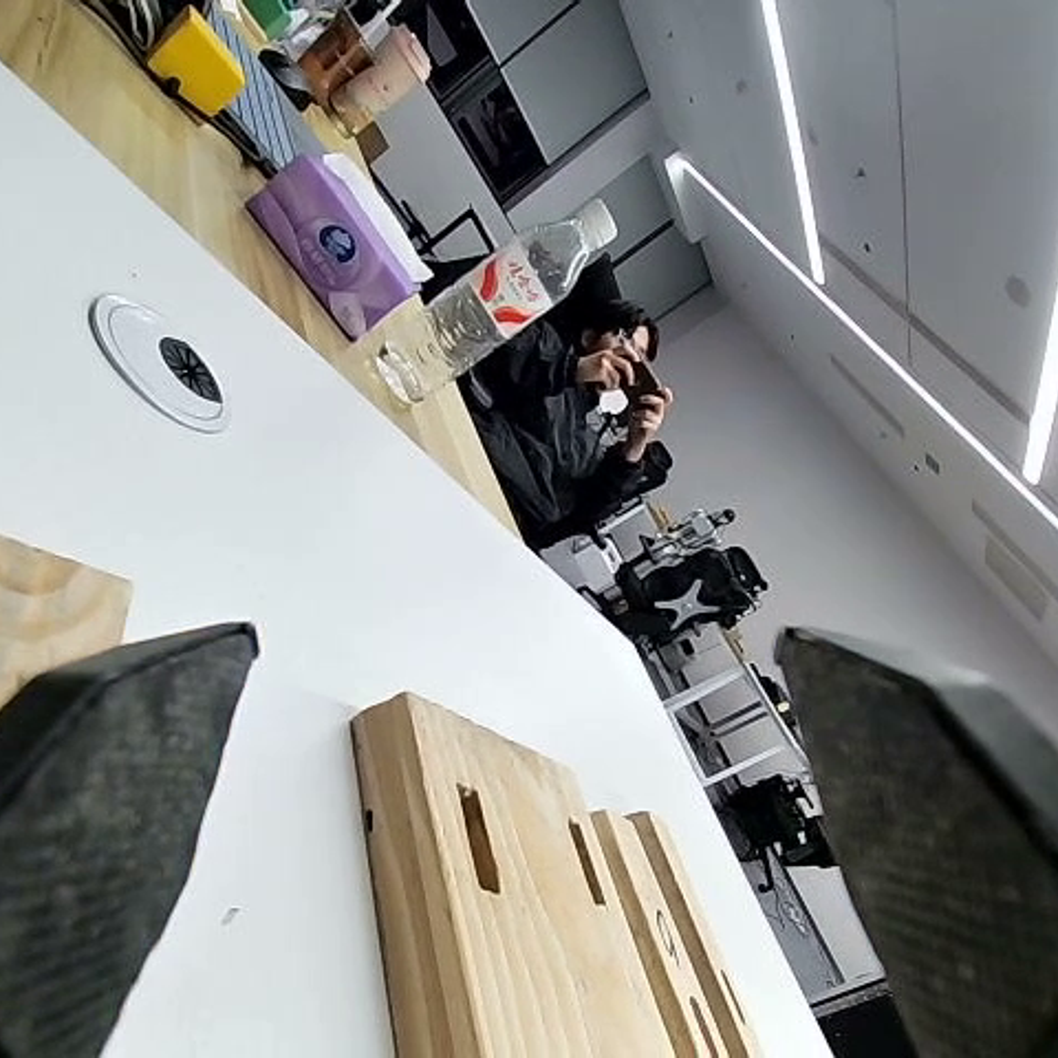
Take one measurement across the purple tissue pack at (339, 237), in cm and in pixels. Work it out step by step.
Physical span ≈ 7.0 cm
Opposite edges: (298, 270), (367, 216)
Span in the image = √((367 − 298)² + (270 − 216)²) = 88 px
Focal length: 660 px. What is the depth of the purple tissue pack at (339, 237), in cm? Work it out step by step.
Distance from the camera = focal length × physical span / span in the image = 660 × 7.0 / 88 = 52.5 cm
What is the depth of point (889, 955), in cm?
6.8
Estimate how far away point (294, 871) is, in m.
0.19
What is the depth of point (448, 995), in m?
0.19
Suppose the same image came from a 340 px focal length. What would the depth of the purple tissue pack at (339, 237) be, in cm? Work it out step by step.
Distance from the camera = focal length × physical span / span in the image = 340 × 7.0 / 88 = 27.0 cm
